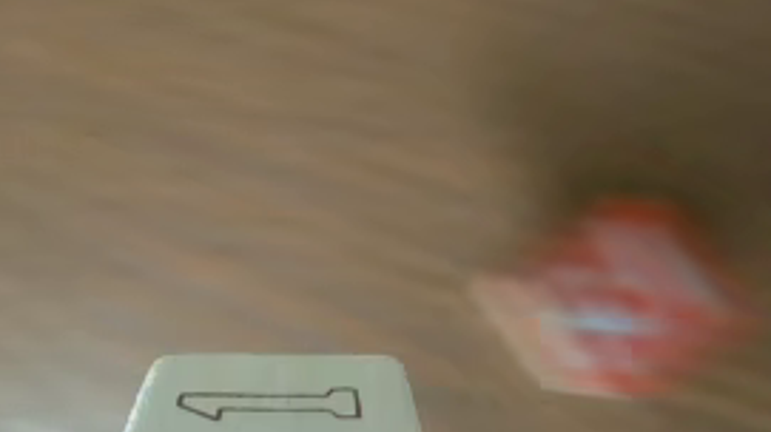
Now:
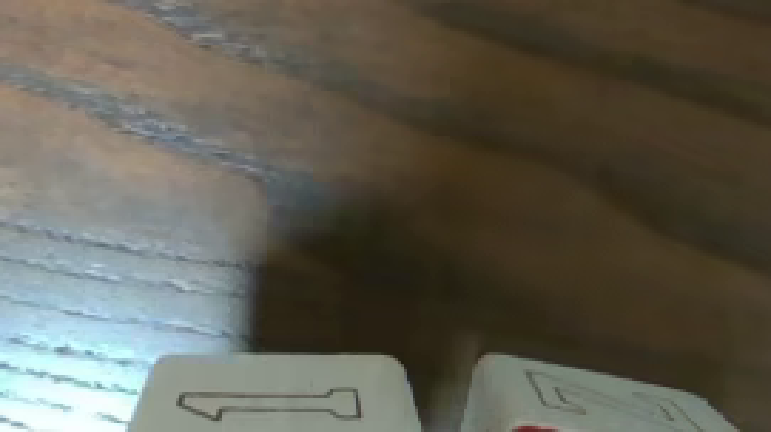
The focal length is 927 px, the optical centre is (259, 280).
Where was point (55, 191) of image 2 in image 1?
out of view
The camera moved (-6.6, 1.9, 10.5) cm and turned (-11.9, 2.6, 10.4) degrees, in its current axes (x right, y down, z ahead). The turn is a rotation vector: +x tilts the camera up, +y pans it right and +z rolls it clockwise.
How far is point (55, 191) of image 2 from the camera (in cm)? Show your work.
Match in image 1: out of view, so can't triangulate
Estimated depth: about 13.1 cm
